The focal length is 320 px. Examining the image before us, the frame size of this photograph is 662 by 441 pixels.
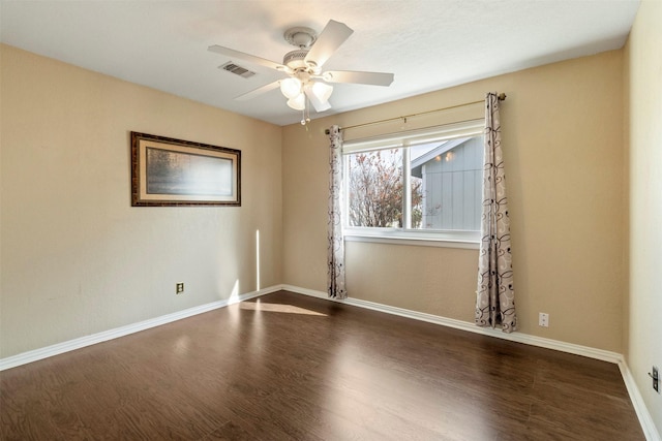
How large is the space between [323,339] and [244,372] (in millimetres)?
841

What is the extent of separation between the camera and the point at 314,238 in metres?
4.46

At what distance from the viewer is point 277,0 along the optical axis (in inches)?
75.0

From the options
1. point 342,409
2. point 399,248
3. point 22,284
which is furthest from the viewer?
point 399,248

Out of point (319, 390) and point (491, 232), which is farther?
point (491, 232)

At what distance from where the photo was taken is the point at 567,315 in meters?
2.69

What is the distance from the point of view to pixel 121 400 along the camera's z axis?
6.74ft

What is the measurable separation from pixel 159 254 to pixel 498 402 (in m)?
3.34

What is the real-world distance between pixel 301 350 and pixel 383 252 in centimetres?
157

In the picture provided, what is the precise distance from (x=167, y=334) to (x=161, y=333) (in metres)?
0.07

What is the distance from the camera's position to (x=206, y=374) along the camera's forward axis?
2375 millimetres

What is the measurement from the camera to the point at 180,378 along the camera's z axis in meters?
2.32

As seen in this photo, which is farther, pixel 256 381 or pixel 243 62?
pixel 243 62

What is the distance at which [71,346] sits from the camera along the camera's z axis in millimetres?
2785

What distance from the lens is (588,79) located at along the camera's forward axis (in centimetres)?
257

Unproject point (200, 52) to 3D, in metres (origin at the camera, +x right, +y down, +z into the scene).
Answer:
(-1.05, -1.35, 2.55)

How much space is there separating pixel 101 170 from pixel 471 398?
141 inches

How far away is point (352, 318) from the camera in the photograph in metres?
3.57

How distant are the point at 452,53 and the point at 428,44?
0.26 metres

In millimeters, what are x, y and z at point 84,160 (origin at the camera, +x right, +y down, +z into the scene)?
(-2227, -542, 2867)

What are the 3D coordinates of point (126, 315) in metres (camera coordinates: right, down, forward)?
(-2.03, 0.95, 3.16)

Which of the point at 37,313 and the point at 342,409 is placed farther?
the point at 37,313

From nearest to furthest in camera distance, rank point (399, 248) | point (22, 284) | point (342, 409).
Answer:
point (342, 409) < point (22, 284) < point (399, 248)
